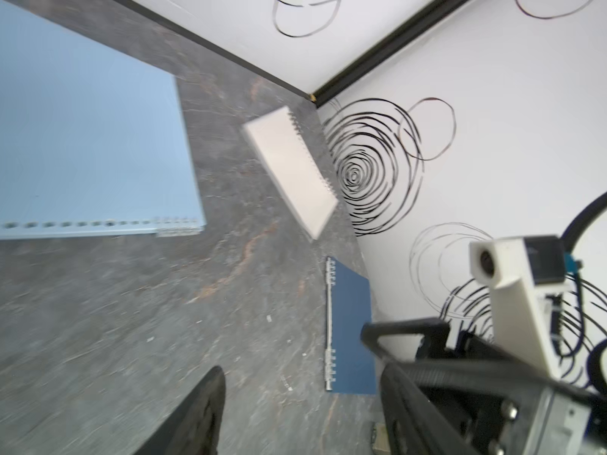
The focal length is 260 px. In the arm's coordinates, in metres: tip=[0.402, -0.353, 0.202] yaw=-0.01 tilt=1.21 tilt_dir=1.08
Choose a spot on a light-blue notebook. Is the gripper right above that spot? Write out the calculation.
Light-blue notebook: pixel (67, 150)
Spot straight below the gripper: (116, 378)
Offset right in the image ≈ -0.088 m
Offset up in the image ≈ 0.156 m
Image right, in the arm's axes = (cos(yaw), sin(yaw)) = (cos(-0.01), sin(-0.01)) = (1.000, -0.010)
Image up, in the arm's axes = (-sin(yaw), cos(yaw)) = (0.010, 1.000)
Move = offset right · image right + offset up · image up = -0.088 · (1.000, -0.010) + 0.156 · (0.010, 1.000) = (-0.086, 0.157) m
Target = tip + move = (0.402, -0.353) + (-0.086, 0.157) = (0.316, -0.196) m
Distance to move = √((-0.086)² + 0.157²) = 0.179 m
Lined up (within 0.02 m)? 0.179 ≥ 0.02, so no
